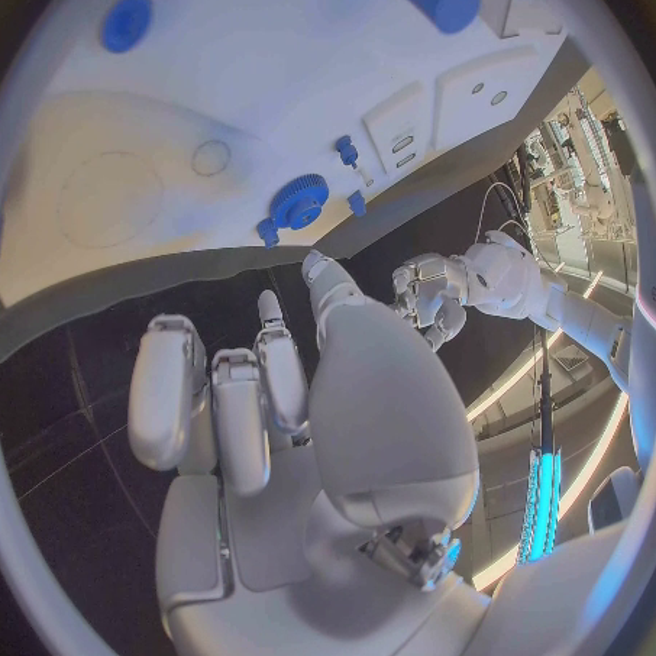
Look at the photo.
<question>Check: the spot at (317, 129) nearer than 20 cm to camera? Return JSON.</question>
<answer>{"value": true}</answer>
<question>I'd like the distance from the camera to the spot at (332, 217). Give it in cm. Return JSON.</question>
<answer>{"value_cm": 28.2}</answer>
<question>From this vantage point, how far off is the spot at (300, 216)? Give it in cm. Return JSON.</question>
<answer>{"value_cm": 17.4}</answer>
